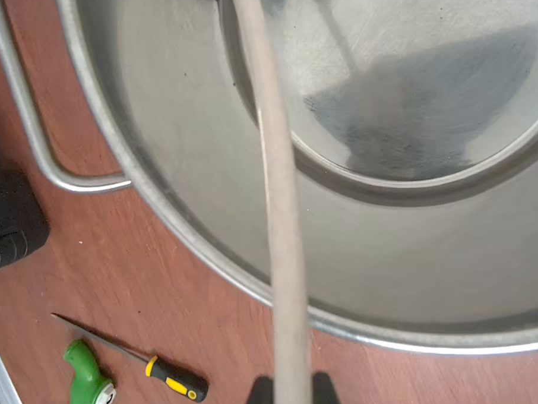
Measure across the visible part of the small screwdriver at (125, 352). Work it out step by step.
Real size: about 15.1 cm
Opposite edges: (69, 324), (207, 393)
Apparent size = sqrt((207 - 69)^2 + (393 - 324)^2) = 154 px
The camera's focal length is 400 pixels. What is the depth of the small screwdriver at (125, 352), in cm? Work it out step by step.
Distance = focal length * real size / apparent size = 400 * 15.1 / 154 = 39.2 cm
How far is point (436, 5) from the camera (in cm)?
26.4
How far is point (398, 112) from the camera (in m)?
0.283
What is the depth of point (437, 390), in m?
0.327
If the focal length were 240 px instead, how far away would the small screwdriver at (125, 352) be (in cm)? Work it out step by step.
Distance = focal length * real size / apparent size = 240 * 15.1 / 154 = 23.5 cm
